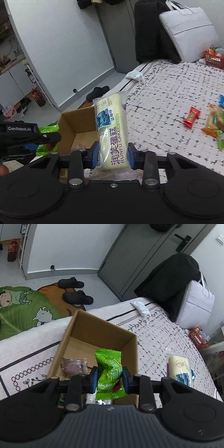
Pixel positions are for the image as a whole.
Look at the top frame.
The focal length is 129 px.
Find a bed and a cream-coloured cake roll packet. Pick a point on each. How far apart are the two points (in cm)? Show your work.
Bed: at (170, 103), depth ≈ 39.5 cm
Cream-coloured cake roll packet: at (111, 132), depth ≈ 14.7 cm
Gap in the image plane ≈ 19.8 cm
Depth gap = 39.5 - 14.7 = 24.8 cm
Total distance = √(gap in the image plane² + depth gap²) = √(19.8² + 24.8²) = 31.7 cm
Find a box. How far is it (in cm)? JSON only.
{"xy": [75, 124], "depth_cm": 40.5}
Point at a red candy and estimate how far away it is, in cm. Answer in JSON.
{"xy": [191, 117], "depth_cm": 31.7}
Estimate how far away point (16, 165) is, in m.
0.505
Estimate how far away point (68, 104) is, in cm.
143.9
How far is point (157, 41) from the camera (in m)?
0.536
